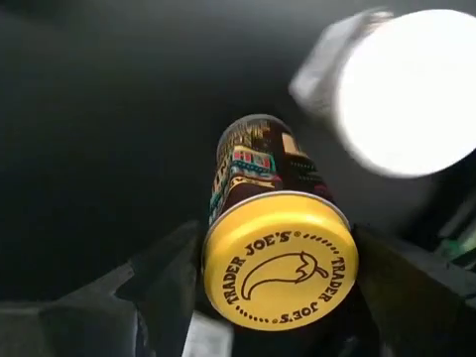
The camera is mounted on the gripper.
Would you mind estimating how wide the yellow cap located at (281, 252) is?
0.045m.
